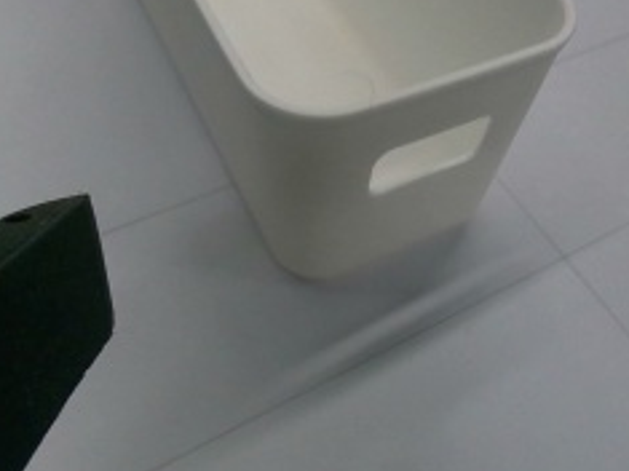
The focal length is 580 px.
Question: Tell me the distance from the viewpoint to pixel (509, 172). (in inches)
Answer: 9.9 inches

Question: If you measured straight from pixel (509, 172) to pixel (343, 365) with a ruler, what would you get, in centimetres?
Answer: 11.5 centimetres

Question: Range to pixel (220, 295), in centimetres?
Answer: 21.8 centimetres

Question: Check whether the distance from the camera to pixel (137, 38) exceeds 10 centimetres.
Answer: yes

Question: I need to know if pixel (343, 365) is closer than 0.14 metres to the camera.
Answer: no

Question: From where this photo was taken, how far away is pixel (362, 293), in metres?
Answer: 0.218 metres

